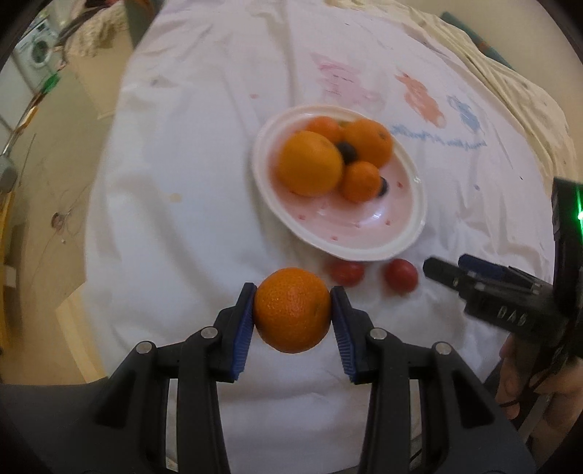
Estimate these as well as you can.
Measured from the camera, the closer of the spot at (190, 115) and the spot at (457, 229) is the spot at (190, 115).
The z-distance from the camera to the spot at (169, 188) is 17.0 centimeters.
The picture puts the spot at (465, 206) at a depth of 26.7 centimeters.
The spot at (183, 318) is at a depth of 15.3 centimeters.
